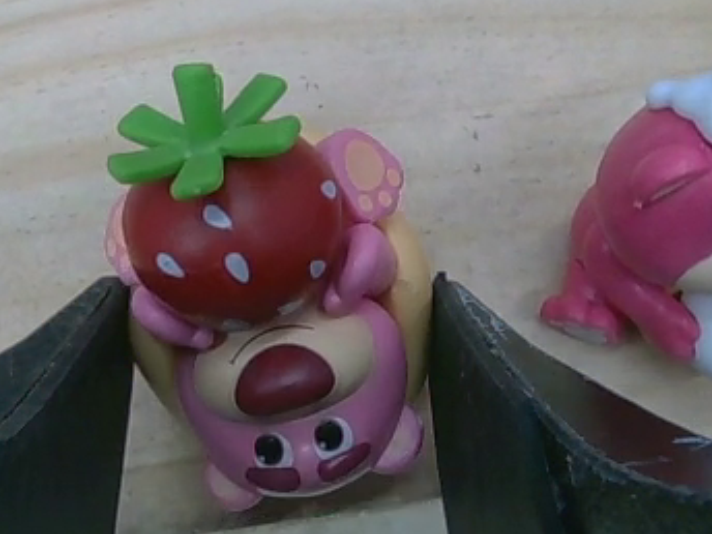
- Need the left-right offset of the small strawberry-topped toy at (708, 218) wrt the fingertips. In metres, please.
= right by 0.059
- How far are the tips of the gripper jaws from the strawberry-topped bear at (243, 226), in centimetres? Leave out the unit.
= 4.2
